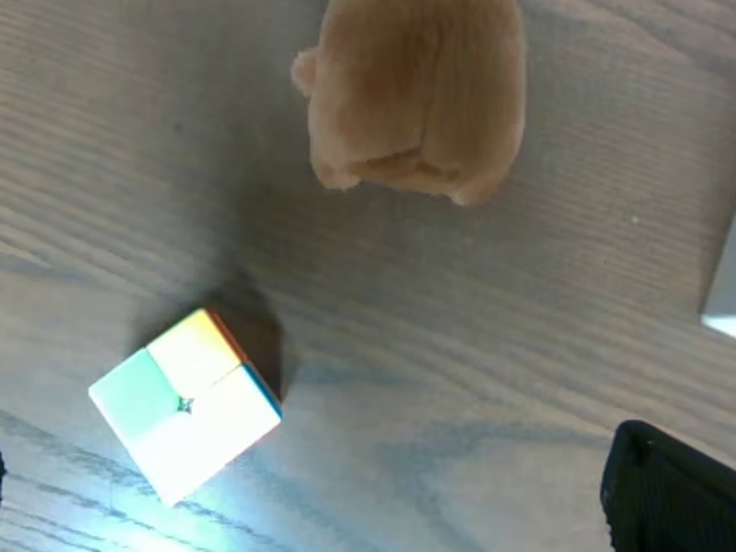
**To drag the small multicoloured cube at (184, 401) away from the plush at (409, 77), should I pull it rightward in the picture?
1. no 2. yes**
1.

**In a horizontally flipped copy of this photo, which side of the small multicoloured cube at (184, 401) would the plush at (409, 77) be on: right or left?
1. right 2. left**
2.

